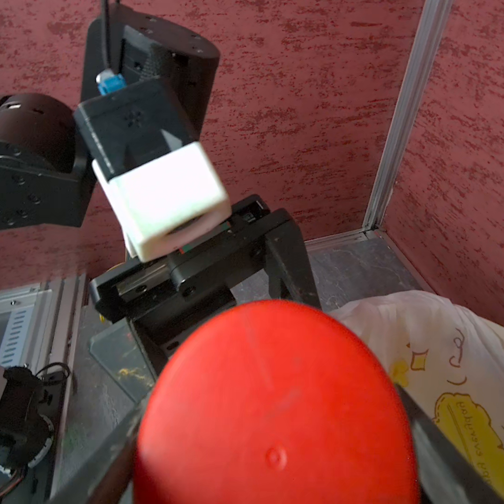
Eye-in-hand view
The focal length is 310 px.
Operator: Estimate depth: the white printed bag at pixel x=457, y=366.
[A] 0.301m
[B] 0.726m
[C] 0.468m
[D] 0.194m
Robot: [A] 0.301m
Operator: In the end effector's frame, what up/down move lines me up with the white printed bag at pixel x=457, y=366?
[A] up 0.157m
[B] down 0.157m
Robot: [B] down 0.157m
